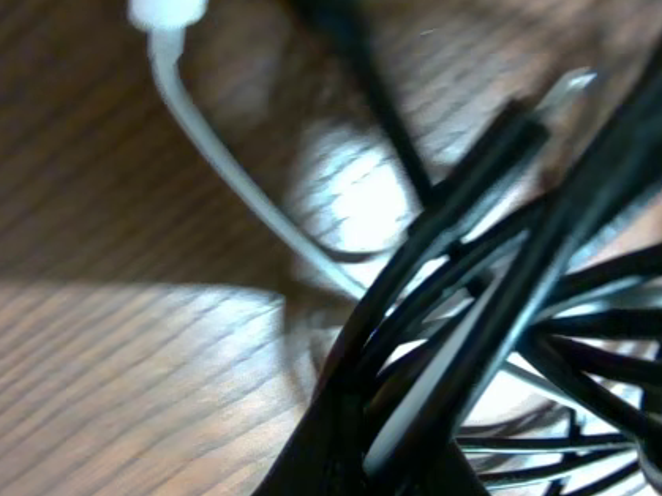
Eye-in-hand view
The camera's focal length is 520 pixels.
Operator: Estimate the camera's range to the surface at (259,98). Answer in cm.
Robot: 9.4 cm.
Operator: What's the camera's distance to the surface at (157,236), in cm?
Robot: 10.2 cm.
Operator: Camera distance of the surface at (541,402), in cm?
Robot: 14.4 cm.
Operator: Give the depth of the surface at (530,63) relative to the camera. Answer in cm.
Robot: 10.2 cm.
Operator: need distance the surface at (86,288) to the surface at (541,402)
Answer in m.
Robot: 0.121 m.
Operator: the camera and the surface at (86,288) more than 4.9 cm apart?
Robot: Yes.
